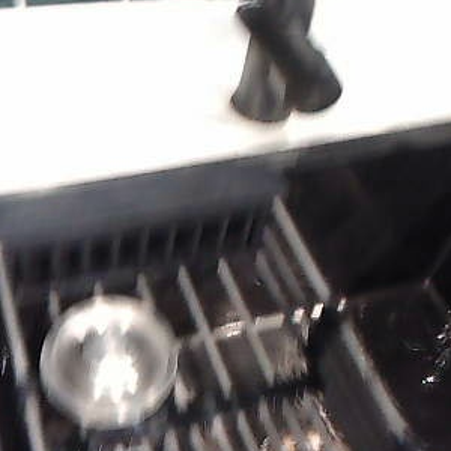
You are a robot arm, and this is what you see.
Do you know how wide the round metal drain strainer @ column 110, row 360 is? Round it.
about 9 cm
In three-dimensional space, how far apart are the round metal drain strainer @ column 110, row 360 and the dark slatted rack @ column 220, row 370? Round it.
about 7 cm
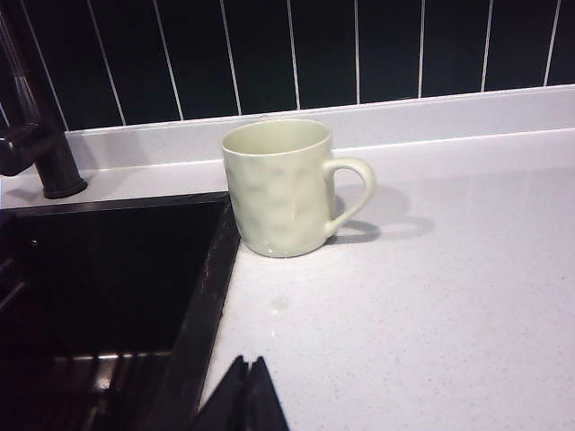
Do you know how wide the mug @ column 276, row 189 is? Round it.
about 11 cm
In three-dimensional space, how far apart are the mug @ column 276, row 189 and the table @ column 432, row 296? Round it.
about 13 cm
